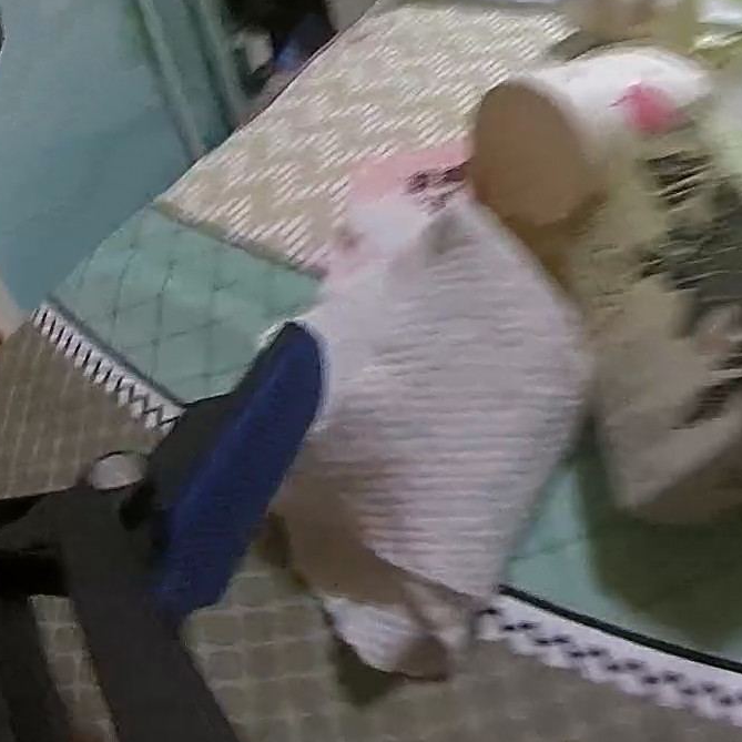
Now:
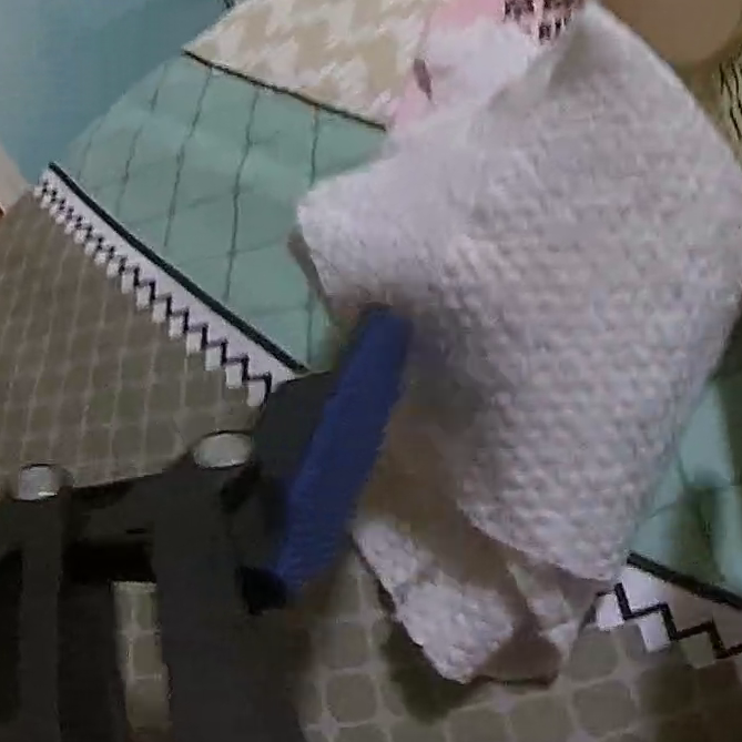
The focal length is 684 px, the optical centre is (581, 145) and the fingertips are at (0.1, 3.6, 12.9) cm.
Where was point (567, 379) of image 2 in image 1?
[441, 456]
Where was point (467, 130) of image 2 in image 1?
[374, 287]
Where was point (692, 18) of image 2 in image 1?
[547, 189]
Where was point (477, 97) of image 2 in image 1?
[383, 259]
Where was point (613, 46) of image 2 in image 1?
[470, 226]
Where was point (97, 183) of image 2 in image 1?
[90, 316]
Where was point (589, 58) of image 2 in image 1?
[454, 235]
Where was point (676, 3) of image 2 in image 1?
[533, 179]
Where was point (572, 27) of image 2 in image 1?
[449, 207]
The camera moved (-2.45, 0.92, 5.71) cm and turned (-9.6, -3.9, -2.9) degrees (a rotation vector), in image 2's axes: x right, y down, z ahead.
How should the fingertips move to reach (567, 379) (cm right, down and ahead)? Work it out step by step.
In image 1: (441, 456)
Lens distortion: too large to triangulate
Depth ≈ 11.2 cm
Right of the camera ≈ -0.2 cm
Down from the camera ≈ 4.0 cm
Offset = (right, down, depth) − fingertips = (-0.2, 4.0, 11.2) − (0.1, 3.6, 12.9) = (-0.3, 0.4, -1.7) cm
Between the fingers? yes
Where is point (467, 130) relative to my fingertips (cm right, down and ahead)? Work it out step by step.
In image 1: (374, 287)
Lens distortion: too large to triangulate
Depth ≈ 14.6 cm
Right of the camera = (x − centre x) × depth ÷ focal length = (467 − 581) × 14.6 ÷ 684 = -2.4 cm
Down from the camera = (y − centre y) × depth ÷ focal length = (130 − 145) × 14.6 ÷ 684 = -0.3 cm
Offset = (right, down, depth) − fingertips = (-2.4, -0.3, 14.6) − (0.1, 3.6, 12.9) = (-2.5, -3.9, 1.7) cm
Between the fingers? no
